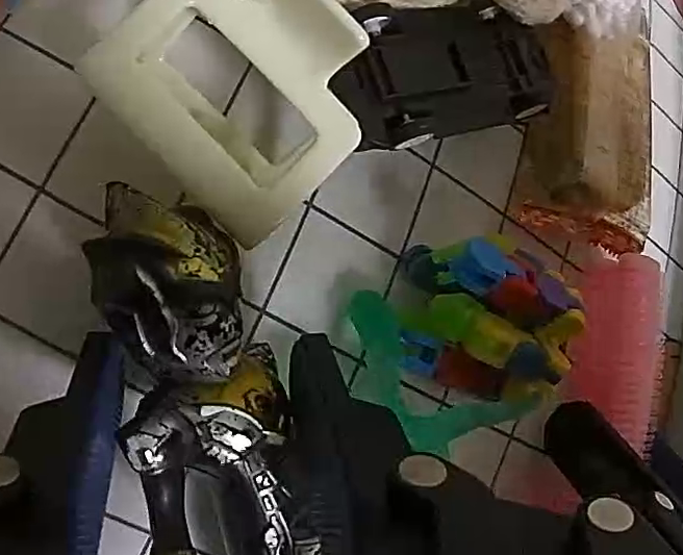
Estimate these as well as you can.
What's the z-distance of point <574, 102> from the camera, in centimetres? 18.1 centimetres
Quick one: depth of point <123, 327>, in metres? 0.108 metres
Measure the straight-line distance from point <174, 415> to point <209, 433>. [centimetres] 0.7 centimetres
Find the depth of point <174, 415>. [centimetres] 10.6 centimetres
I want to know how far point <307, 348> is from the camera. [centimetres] 11.5 centimetres
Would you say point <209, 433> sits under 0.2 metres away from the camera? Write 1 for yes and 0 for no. 1
